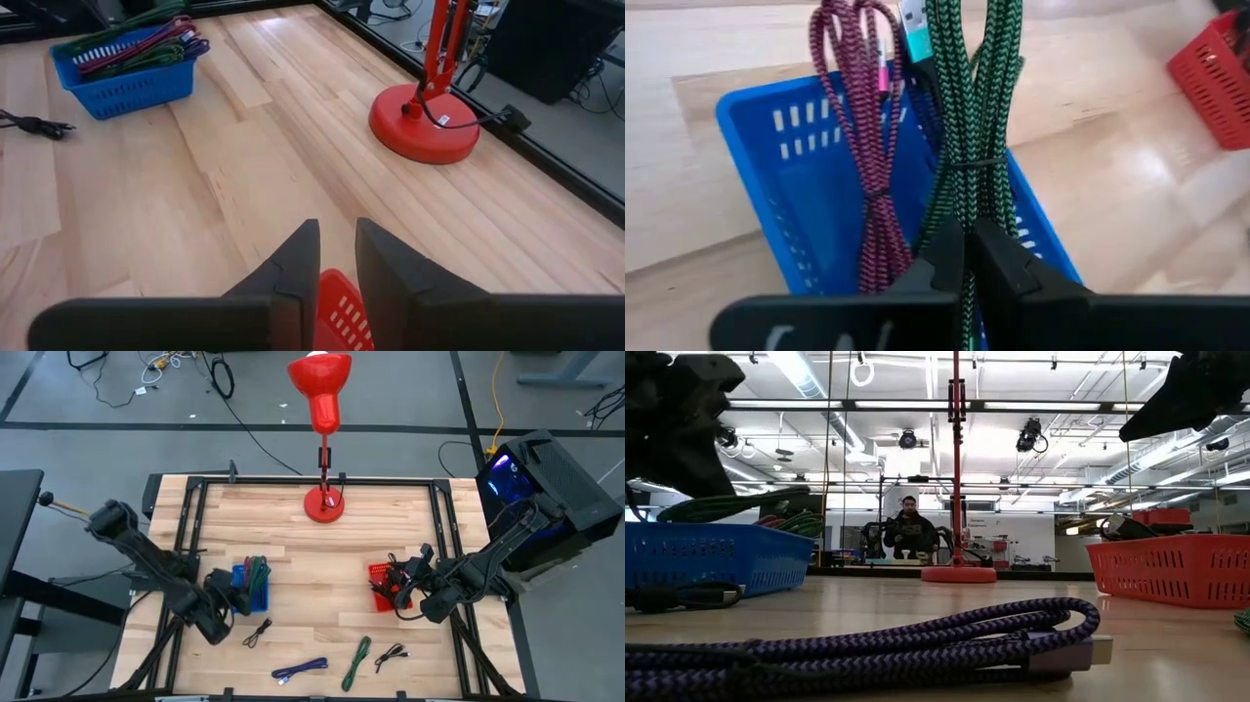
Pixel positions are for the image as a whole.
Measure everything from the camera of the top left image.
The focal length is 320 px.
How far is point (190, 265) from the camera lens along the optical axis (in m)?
0.284

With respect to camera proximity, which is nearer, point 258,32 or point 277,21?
point 258,32

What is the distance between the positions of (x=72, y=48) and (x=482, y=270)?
1.824 feet

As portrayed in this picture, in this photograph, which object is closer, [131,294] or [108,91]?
[131,294]

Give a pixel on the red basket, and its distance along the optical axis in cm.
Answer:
(341, 312), 23.4 cm

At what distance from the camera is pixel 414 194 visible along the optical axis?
0.365 m

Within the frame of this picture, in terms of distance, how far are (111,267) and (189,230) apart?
71 millimetres

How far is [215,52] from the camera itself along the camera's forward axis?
1.768 feet

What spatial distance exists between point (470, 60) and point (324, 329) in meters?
2.532

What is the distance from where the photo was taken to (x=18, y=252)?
27.8 centimetres

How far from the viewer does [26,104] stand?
406mm

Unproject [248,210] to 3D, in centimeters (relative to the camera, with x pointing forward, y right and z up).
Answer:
(33.0, -6.4, -3.4)

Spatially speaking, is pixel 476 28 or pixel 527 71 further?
pixel 476 28

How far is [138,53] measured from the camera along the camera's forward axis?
40.7 cm

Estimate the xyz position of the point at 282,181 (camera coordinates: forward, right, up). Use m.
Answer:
(0.359, -0.033, -0.005)

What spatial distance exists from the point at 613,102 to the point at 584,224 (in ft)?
8.587

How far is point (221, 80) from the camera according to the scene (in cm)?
48.4

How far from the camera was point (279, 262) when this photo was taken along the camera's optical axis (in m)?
0.072
